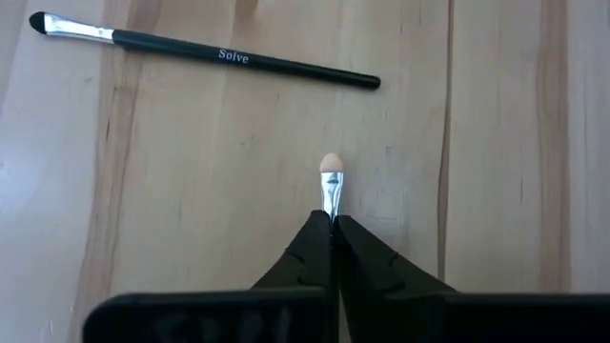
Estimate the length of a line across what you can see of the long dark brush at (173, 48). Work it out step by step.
Physical size ≈ 13.8 cm
Opposite edges: (28, 20), (377, 88)
Size in the image = √((377 − 28)² + (88 − 20)²) = 356 px
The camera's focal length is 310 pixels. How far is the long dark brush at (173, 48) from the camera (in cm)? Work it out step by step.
Depth = focal length × physical size ÷ size in the image = 310 × 13.8 ÷ 356 = 12.0 cm
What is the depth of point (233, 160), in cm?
11.4
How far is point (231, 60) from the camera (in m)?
0.116
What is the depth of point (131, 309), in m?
0.035
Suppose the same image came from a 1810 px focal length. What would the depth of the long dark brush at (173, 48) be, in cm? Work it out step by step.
Depth = focal length × physical size ÷ size in the image = 1810 × 13.8 ÷ 356 = 70.2 cm
